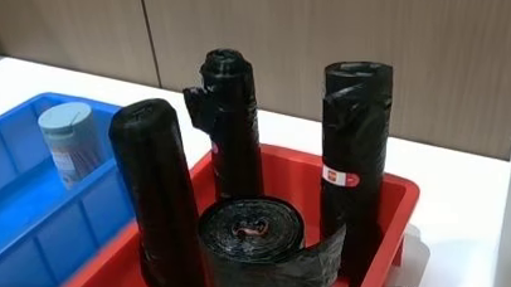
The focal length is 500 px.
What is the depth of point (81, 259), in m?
0.42
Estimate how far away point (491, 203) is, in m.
0.46
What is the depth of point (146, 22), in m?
0.65
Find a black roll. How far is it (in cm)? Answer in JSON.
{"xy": [144, 129], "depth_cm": 28.3}
